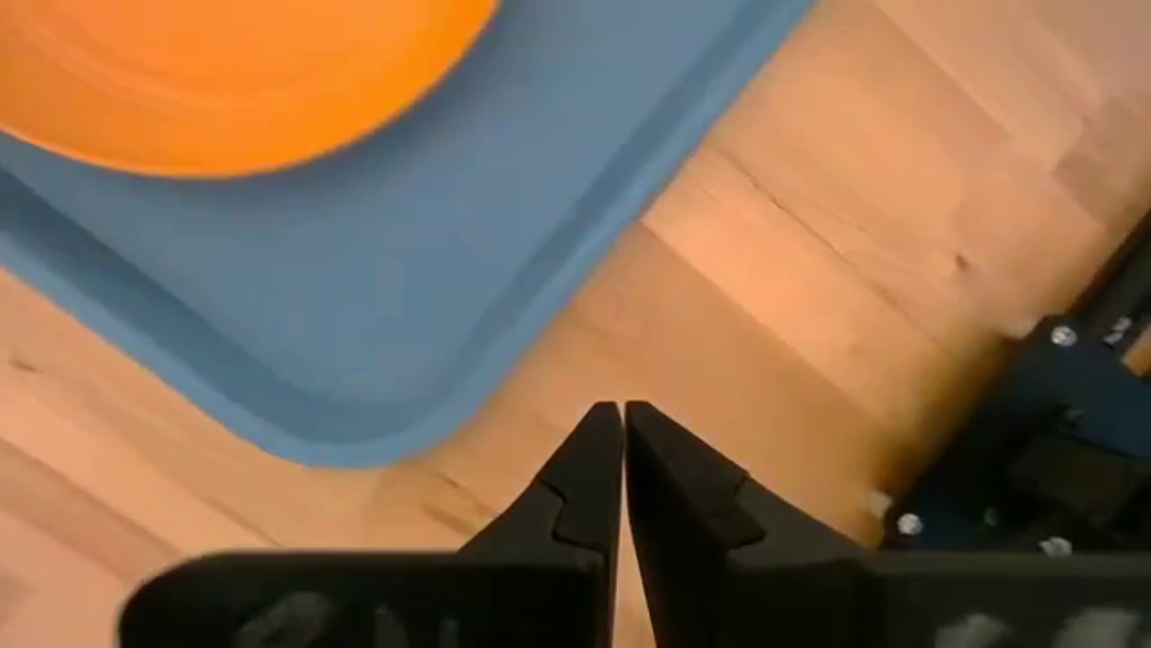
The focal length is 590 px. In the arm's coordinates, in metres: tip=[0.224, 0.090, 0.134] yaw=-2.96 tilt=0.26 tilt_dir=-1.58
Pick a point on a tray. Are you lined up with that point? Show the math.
Tray: at (333, 290)
Where the gripper would land: (581, 331)
Error right in the picture ≈ -0.105 m
Error up in the picture ≈ 0.017 m
Picture right, in the arm's axes = (cos(yaw), sin(yaw)) = (cos(-2.96), sin(-2.96)) = (-0.984, -0.181)
Picture up, in the arm's axes = (-sin(yaw), cos(yaw)) = (0.181, -0.984)
Move = error right × picture right + error up × picture up = -0.105 × (-0.984, -0.181) + 0.017 × (0.181, -0.984) = (0.106, 0.002) m
New position = tip + move = (0.224, 0.090) + (0.106, 0.002) = (0.330, 0.092) m
Length of the move = √(0.106² + 0.002²) = 0.106 m
Lined up (within 0.02 m)? 0.106 ≥ 0.02, so no
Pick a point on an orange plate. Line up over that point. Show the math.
Orange plate: at (186, 89)
Where the gripper would land: (581, 331)
Error right in the picture ≈ -0.150 m
Error up in the picture ≈ 0.094 m
Picture right, in the arm's axes = (cos(yaw), sin(yaw)) = (cos(-2.96), sin(-2.96)) = (-0.984, -0.181)
Picture up, in the arm's axes = (-sin(yaw), cos(yaw)) = (0.181, -0.984)
Move = error right × picture right + error up × picture up = -0.150 × (-0.984, -0.181) + 0.094 × (0.181, -0.984) = (0.165, -0.065) m
New position = tip + move = (0.224, 0.090) + (0.165, -0.065) = (0.389, 0.025) m
Length of the move = √(0.165² + (-0.065)²) = 0.177 m
Already lined up (within 0.02 m)? 0.177 ≥ 0.02, so no
